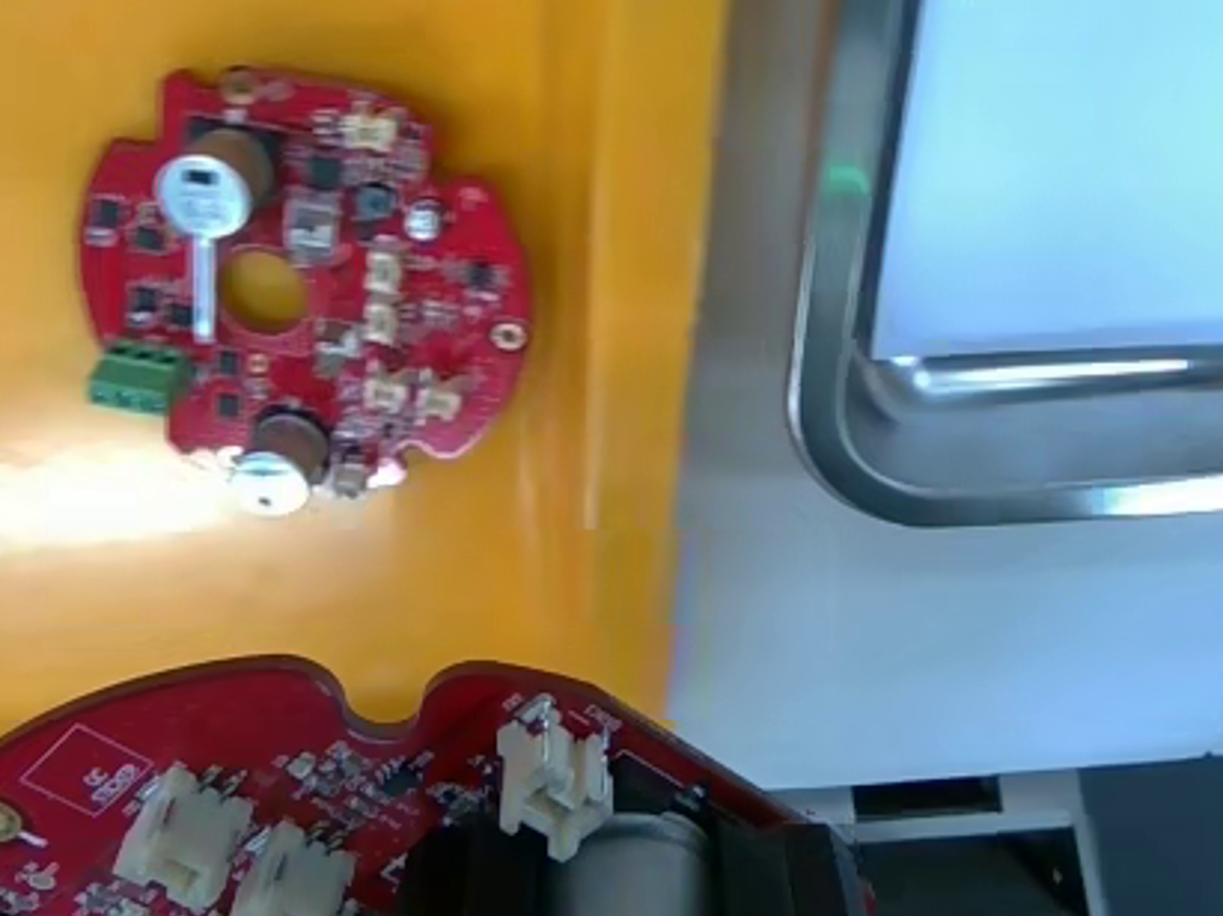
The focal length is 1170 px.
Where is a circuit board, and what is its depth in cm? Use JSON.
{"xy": [418, 301], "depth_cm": 23.2}
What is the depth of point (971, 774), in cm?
35.6
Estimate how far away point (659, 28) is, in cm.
15.7
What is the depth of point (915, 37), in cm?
22.8
